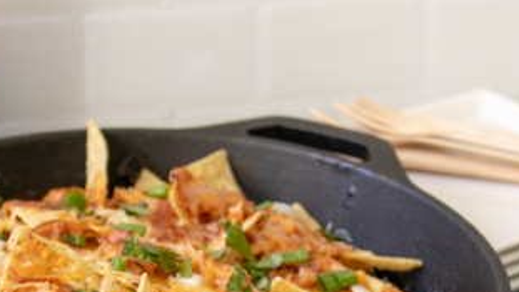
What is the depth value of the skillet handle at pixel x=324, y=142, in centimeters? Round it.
82
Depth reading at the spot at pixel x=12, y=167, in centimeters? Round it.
80
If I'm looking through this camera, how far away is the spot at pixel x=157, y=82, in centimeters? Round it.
93
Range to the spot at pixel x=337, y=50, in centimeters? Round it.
95
